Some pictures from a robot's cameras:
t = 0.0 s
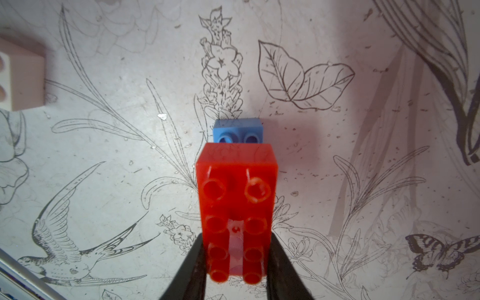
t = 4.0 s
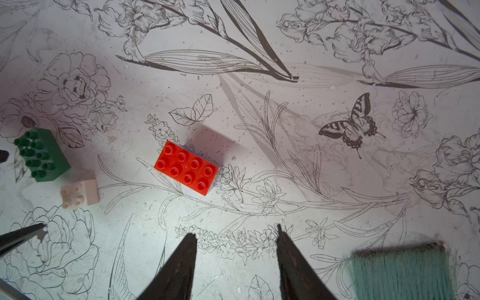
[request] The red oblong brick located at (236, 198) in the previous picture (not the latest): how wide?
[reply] 30 mm.
